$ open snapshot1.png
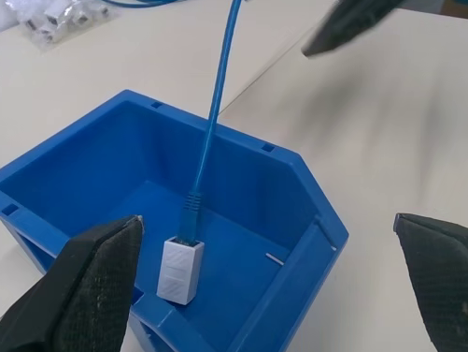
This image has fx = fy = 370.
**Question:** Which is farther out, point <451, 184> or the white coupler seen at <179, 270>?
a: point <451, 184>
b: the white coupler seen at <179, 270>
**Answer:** a

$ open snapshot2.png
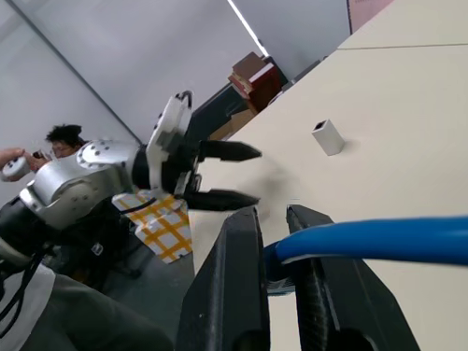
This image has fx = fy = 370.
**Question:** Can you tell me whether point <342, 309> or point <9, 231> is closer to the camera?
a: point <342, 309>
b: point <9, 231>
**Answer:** a

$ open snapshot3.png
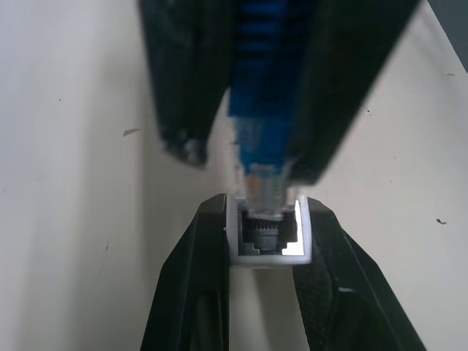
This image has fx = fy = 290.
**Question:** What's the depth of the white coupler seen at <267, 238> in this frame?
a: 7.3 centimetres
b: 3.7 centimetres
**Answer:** a

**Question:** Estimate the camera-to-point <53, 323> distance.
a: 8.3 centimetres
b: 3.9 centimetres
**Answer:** a

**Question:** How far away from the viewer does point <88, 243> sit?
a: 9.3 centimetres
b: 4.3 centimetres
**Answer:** a

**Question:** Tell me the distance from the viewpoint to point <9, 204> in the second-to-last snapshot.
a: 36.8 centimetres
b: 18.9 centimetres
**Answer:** a

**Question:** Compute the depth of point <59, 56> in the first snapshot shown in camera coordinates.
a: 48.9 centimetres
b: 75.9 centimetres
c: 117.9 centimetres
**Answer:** a

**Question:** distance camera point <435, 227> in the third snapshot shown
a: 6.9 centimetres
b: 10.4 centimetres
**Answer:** b

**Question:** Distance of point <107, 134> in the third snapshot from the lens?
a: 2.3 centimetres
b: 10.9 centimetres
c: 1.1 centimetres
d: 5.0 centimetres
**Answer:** b

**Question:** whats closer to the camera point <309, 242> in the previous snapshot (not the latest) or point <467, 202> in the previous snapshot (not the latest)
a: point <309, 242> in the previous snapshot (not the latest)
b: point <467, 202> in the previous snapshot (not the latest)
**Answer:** a

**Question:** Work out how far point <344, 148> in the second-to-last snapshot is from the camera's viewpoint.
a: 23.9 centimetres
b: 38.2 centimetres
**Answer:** b

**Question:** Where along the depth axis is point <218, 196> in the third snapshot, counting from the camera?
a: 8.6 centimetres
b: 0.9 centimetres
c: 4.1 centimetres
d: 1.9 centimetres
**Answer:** a

